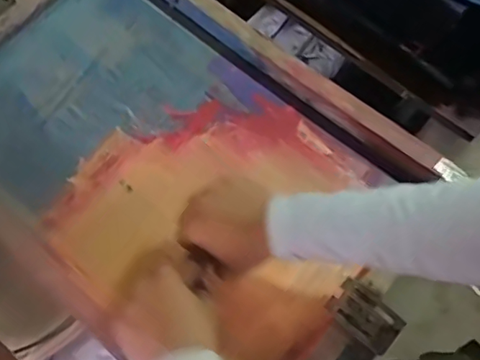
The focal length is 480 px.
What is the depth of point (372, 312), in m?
0.54
